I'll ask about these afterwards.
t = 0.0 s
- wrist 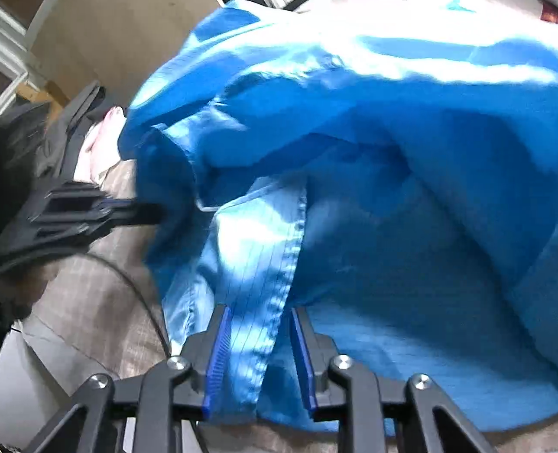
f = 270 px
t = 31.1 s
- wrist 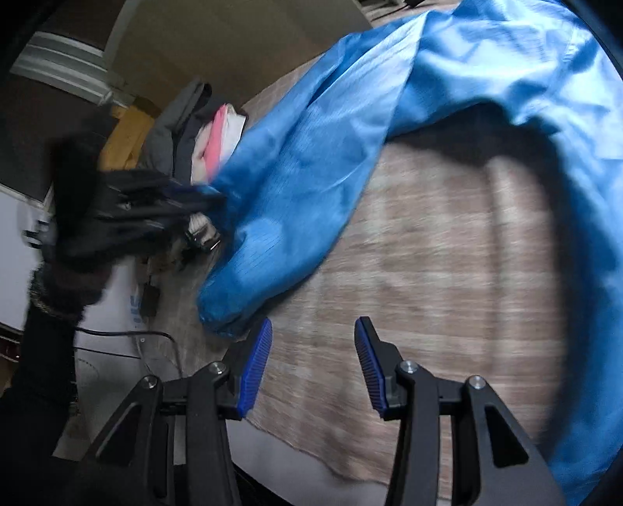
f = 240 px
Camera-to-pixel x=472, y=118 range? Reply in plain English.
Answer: Pixel x=472, y=118 has a depth from the camera of 13.2 cm.
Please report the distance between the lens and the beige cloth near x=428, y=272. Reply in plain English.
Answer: From the lens, the beige cloth near x=428, y=272 is about 13.9 cm away.
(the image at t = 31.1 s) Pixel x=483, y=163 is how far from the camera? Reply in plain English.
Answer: Pixel x=483, y=163 is at a depth of 12.5 cm.
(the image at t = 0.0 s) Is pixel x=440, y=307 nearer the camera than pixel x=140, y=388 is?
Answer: No.
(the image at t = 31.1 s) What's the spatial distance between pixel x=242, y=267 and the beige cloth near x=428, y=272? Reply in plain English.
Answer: Pixel x=242, y=267 and the beige cloth near x=428, y=272 are 13.5 cm apart.
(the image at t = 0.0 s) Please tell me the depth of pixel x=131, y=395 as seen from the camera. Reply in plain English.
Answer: The camera is separated from pixel x=131, y=395 by 5.9 cm.
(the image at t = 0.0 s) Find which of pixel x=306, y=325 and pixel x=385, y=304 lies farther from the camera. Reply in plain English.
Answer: When pixel x=306, y=325 and pixel x=385, y=304 are compared by camera distance, the farther is pixel x=385, y=304.
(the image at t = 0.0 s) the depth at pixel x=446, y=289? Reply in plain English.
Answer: The photo places pixel x=446, y=289 at a depth of 11.4 cm.
